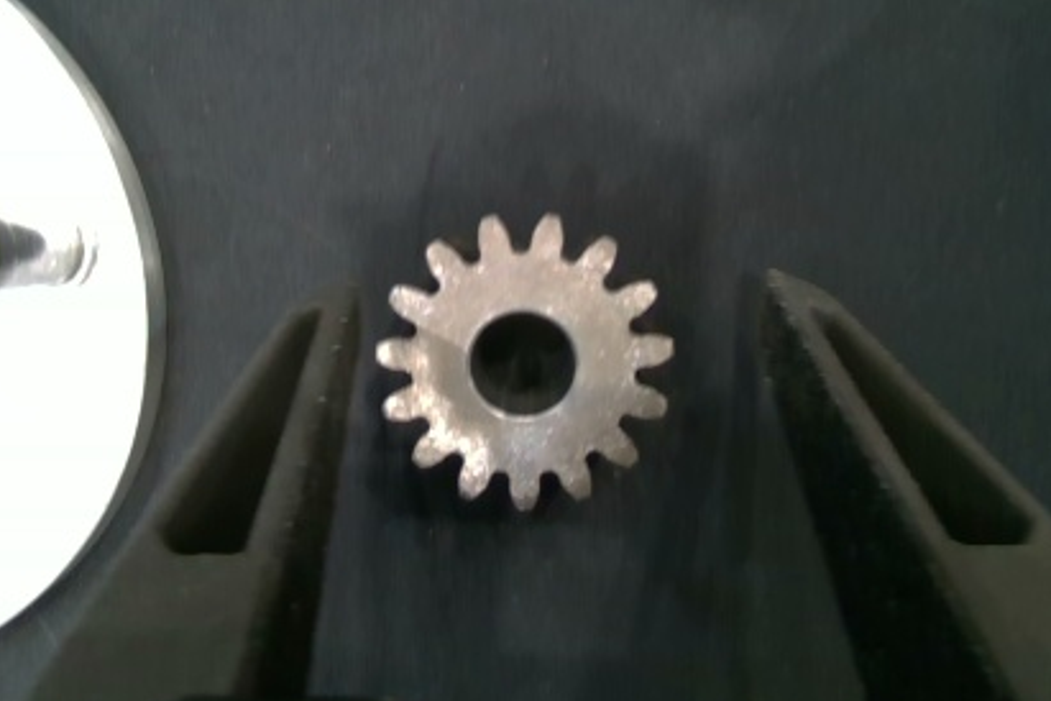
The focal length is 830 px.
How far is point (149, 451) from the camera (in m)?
0.15
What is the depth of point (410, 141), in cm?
13.8
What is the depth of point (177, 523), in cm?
8.1
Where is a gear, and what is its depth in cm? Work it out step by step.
Pixel: (512, 298)
Endpoints: (500, 471), (558, 219)
Apparent size = √((558 - 500)² + (471 - 219)²) = 259 px
Real size ≈ 3.6 cm
Distance = focal length · real size / apparent size = 830 · 3.6 / 259 = 11.5 cm
